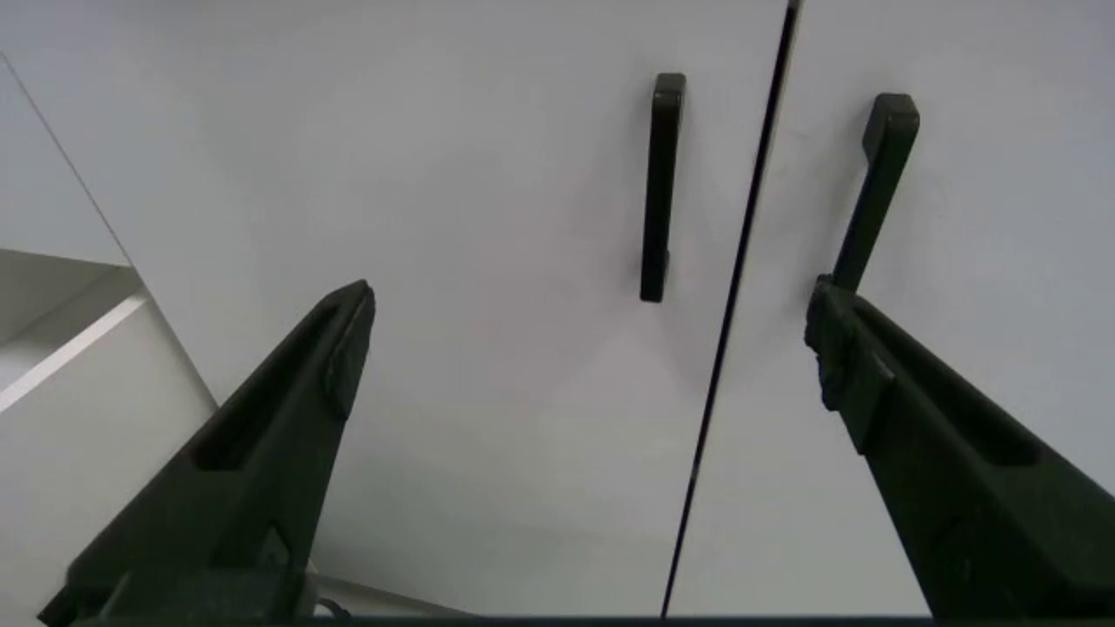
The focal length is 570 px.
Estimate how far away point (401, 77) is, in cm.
25.8
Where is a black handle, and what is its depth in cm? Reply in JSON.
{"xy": [668, 101], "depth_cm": 21.5}
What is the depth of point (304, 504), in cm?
8.9
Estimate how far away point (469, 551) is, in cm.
50.0
